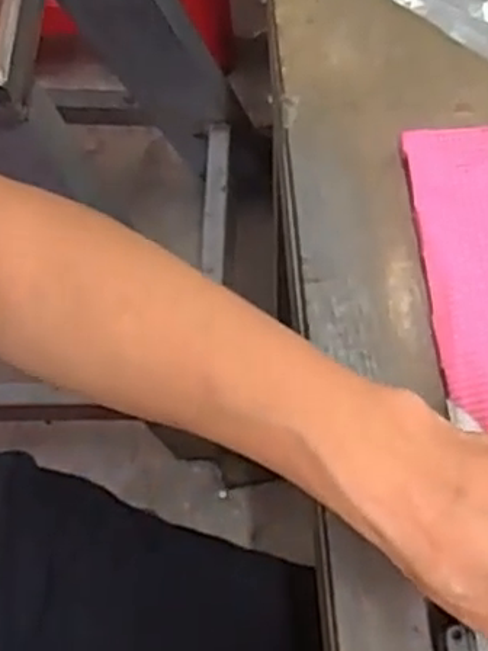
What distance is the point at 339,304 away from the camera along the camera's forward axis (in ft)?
1.33

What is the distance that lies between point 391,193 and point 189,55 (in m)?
0.54

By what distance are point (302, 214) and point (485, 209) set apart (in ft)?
0.30

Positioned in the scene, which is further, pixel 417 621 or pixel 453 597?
pixel 417 621

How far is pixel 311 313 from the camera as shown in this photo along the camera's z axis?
405mm

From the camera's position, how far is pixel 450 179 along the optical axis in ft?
1.34

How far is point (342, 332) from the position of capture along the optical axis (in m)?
0.40

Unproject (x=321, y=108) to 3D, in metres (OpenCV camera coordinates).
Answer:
(0.041, -0.116, 0.447)

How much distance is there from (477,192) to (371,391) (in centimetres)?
14.0

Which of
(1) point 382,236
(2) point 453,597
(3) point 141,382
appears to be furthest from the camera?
(1) point 382,236

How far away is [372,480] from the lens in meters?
0.30

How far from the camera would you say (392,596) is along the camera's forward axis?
1.194ft

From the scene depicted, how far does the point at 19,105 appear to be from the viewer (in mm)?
558

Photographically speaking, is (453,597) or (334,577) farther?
(334,577)

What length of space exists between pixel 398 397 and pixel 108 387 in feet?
0.38

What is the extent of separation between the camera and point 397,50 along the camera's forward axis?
17.91 inches

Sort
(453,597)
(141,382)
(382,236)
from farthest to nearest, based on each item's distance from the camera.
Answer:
(382,236) > (141,382) > (453,597)

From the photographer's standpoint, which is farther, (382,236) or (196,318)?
(382,236)

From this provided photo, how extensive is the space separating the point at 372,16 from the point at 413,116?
67 mm

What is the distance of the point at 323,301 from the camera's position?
1.333ft

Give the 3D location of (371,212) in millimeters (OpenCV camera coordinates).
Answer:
(64, -56, 421)

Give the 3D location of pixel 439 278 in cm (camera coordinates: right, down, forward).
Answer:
(9.3, -2.2, 40.0)

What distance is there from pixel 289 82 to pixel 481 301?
0.526 feet
